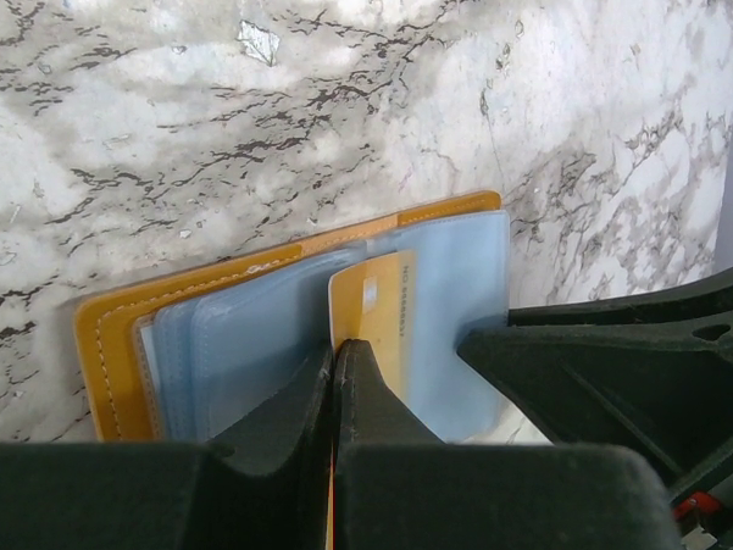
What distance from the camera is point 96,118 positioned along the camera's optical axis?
0.346 feet

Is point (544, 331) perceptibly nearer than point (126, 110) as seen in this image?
No

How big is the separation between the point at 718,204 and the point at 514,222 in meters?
0.376

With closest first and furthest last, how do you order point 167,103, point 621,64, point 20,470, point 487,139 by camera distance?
1. point 20,470
2. point 167,103
3. point 487,139
4. point 621,64

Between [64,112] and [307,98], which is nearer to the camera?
[64,112]

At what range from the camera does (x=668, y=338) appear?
156 mm

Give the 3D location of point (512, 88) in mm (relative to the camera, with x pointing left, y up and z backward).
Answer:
(-58, 73, -209)

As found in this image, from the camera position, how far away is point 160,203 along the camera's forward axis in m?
0.118

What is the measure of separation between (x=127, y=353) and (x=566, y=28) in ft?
0.718

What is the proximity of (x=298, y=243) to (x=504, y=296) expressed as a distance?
0.096 metres

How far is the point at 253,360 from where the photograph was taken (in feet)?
0.441

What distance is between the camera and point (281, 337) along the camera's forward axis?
0.458 ft

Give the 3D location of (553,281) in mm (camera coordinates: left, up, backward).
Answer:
(-95, -3, -270)

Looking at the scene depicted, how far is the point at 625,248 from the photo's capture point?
1.099 feet

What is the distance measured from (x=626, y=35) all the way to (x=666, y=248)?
0.188m

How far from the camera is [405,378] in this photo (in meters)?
0.185

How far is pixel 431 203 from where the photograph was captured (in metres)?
0.187

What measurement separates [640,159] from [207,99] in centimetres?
29.1

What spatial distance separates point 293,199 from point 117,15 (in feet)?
0.191

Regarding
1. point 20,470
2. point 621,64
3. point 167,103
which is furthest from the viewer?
point 621,64

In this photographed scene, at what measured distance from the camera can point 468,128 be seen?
194 mm

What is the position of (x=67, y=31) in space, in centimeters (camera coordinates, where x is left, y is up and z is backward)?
(5.6, 4.6, -9.9)

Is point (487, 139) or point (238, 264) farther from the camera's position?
point (487, 139)
